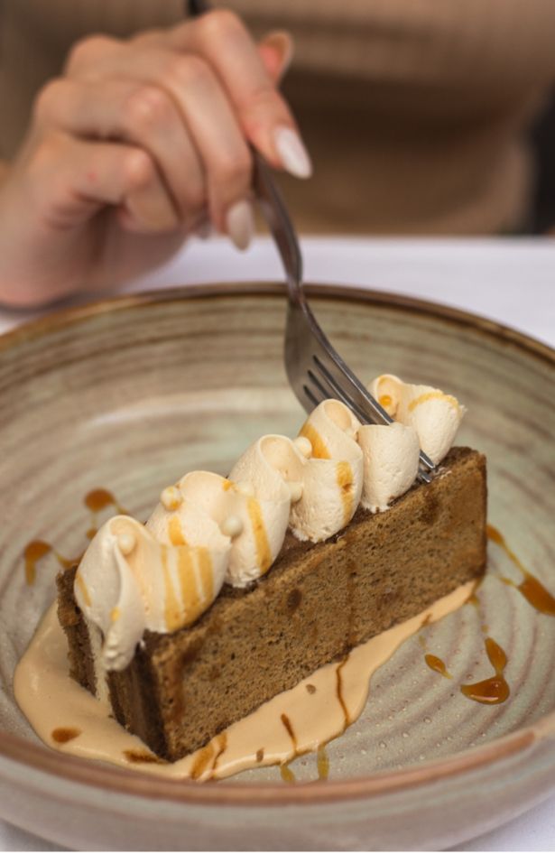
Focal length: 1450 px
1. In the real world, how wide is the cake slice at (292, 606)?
4.4 centimeters
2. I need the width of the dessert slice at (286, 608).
4.7 centimeters
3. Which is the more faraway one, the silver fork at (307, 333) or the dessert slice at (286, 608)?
the silver fork
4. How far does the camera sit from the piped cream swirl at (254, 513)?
30.1 centimeters
